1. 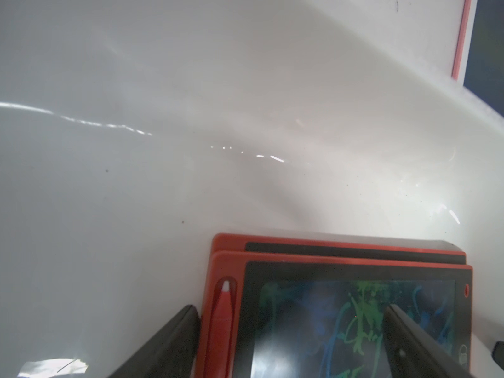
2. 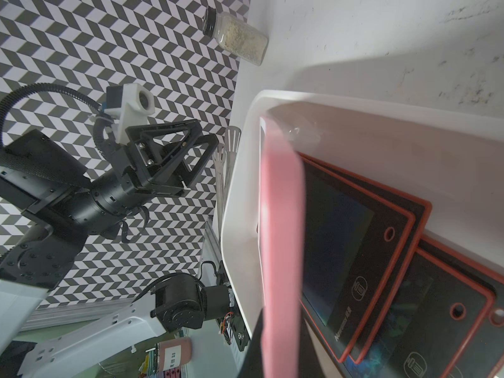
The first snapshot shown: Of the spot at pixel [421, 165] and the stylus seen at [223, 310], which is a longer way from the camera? The spot at pixel [421, 165]
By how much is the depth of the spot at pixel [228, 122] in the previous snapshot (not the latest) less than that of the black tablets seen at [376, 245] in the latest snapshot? 6.3 cm
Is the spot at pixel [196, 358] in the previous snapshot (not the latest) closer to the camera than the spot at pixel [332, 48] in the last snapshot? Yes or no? Yes
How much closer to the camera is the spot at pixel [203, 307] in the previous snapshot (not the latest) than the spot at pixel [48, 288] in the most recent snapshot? 19.0 cm
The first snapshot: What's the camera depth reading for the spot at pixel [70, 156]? 9.2 cm
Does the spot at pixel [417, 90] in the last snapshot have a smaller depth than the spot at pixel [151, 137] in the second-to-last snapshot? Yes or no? No
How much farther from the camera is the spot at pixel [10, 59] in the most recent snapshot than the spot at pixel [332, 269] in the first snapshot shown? 33.7 cm
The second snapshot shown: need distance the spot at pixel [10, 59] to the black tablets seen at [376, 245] 71.3 cm
